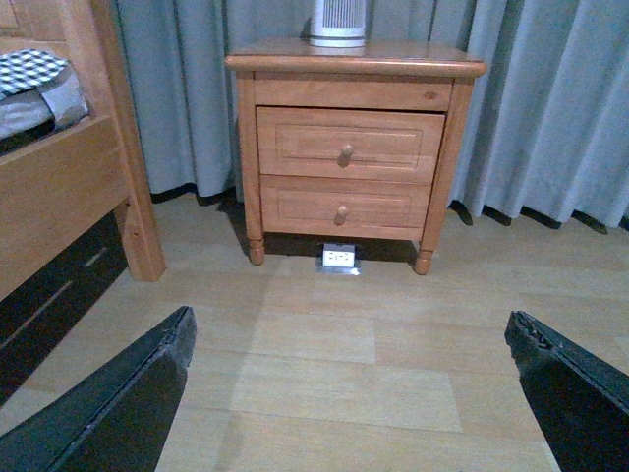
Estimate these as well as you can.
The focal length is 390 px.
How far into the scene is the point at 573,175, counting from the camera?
roughly 1053 mm
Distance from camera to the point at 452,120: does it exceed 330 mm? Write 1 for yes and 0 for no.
1
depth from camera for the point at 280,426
roughly 618 mm
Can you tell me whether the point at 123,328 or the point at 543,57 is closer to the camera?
the point at 123,328
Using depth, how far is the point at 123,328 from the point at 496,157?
roughly 1038 mm
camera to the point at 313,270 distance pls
roughly 973 mm
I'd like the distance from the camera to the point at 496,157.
roughly 1100 mm
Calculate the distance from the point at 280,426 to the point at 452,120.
roughly 625 mm
